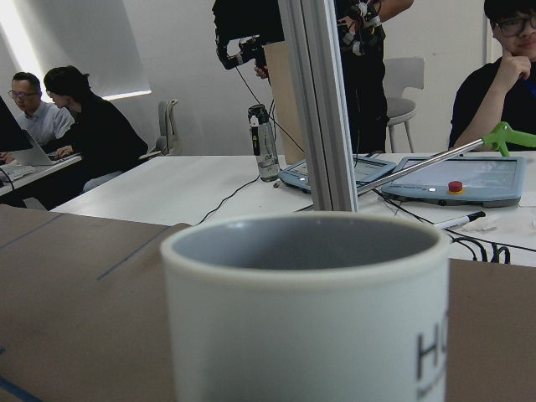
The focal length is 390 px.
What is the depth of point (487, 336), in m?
0.421
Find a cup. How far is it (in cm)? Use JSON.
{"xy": [304, 306], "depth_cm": 8.7}
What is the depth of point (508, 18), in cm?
110.1
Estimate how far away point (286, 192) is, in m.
1.136
